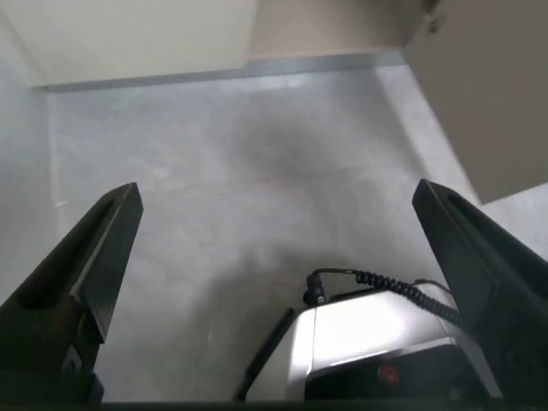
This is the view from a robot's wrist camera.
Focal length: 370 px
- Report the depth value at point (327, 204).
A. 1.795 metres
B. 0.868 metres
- B. 0.868 metres
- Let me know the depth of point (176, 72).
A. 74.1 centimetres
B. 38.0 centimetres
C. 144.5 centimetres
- A. 74.1 centimetres
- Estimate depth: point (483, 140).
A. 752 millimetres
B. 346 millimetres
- A. 752 millimetres
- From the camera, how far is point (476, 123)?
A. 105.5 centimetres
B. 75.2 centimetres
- B. 75.2 centimetres
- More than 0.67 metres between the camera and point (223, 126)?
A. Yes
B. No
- A. Yes
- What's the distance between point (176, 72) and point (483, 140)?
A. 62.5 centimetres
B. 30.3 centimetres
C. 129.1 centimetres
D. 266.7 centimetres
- A. 62.5 centimetres
